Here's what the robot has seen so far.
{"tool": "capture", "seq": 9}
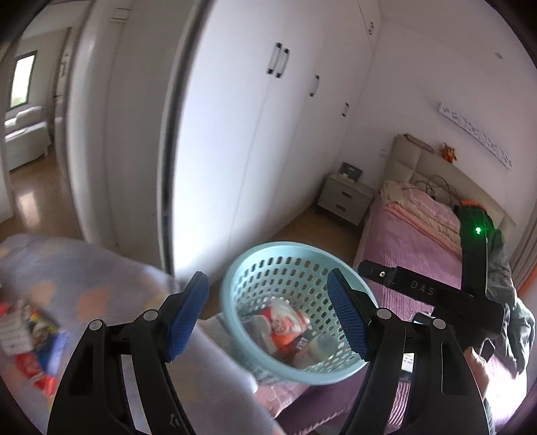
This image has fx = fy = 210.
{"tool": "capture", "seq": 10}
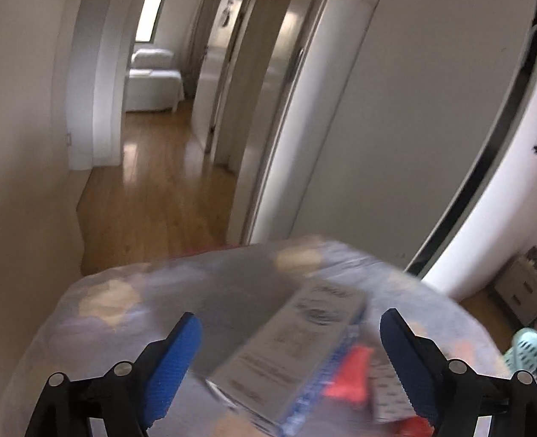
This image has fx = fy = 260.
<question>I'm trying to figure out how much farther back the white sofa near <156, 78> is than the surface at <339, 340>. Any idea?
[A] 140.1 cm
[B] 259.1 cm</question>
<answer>[B]</answer>
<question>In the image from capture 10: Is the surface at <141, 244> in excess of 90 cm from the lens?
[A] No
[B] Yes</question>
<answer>[B]</answer>
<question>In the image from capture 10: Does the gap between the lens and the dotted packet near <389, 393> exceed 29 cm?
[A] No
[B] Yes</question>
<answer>[A]</answer>
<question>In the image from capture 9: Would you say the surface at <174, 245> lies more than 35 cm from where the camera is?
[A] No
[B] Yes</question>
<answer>[B]</answer>
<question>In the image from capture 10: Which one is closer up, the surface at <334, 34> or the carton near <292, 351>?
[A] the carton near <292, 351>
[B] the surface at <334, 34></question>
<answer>[A]</answer>
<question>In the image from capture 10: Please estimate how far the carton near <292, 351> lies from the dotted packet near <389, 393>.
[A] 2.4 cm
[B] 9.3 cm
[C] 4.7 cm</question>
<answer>[B]</answer>
